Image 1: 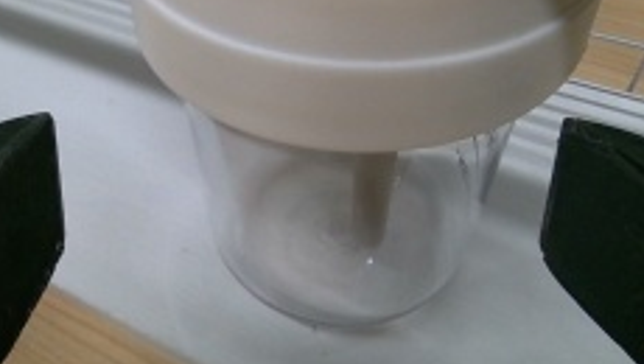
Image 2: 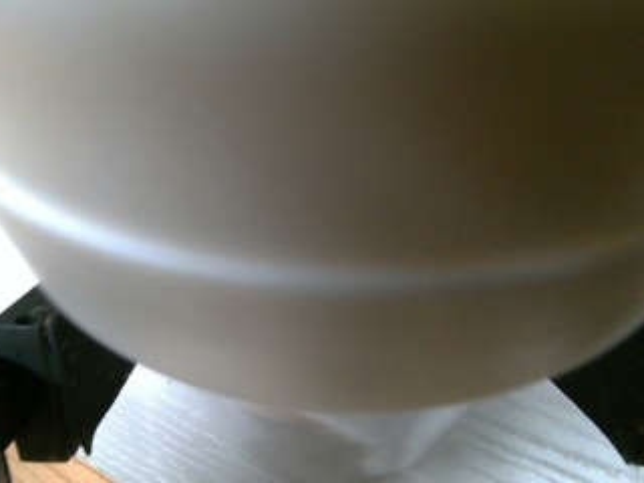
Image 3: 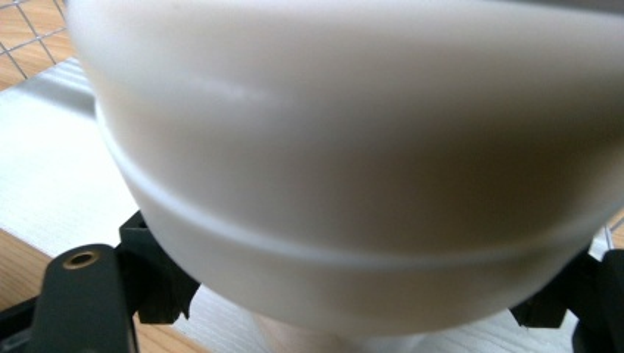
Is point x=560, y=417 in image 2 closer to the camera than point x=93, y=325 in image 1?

yes

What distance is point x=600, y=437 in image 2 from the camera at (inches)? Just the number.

4.6

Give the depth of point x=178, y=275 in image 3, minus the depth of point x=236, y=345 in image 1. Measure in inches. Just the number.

-3.4

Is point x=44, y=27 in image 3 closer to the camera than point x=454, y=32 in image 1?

no

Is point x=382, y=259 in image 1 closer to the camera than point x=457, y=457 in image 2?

no

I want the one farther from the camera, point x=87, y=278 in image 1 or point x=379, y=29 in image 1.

point x=87, y=278 in image 1

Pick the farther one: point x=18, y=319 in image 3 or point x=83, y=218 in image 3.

point x=83, y=218 in image 3

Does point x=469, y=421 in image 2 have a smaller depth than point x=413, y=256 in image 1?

yes

